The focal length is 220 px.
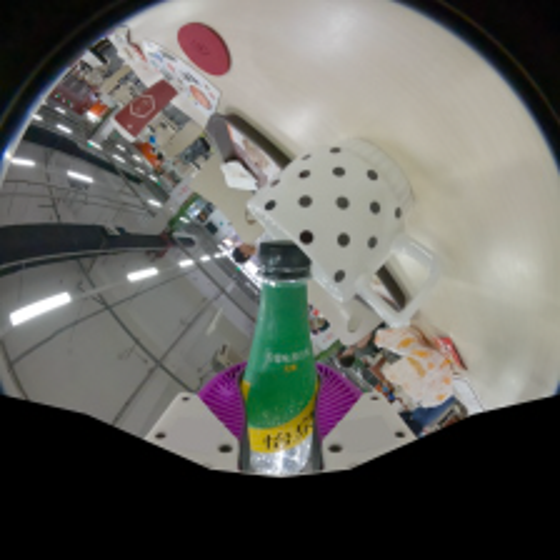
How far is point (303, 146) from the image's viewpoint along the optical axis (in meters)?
0.172

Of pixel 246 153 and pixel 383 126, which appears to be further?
pixel 246 153

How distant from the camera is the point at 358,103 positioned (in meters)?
0.081

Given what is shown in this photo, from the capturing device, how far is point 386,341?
0.321m

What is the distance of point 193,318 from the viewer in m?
5.378

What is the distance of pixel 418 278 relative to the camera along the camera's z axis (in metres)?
0.185

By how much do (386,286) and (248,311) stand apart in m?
7.836

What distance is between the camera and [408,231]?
0.146 metres

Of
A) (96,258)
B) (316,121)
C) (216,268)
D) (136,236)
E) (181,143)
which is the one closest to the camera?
(316,121)

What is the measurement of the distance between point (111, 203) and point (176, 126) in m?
3.265

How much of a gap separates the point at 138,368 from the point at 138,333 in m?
0.752

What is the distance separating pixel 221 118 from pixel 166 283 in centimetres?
591.9

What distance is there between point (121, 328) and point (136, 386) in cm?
108.9

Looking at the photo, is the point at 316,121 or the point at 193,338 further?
the point at 193,338

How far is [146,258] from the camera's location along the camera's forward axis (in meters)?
5.319

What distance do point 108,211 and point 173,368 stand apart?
445.3cm

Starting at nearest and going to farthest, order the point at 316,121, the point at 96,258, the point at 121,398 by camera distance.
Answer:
the point at 316,121 < the point at 121,398 < the point at 96,258

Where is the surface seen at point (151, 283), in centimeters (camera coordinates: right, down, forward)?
(-320.4, 11.8, 470.2)

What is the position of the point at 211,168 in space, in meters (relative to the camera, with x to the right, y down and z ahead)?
(-0.239, -0.375, 0.649)

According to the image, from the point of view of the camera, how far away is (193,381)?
379.7cm

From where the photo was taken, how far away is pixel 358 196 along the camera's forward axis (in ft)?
0.328

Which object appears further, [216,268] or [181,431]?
[216,268]

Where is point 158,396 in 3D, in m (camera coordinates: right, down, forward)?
(-2.070, 1.980, 2.847)
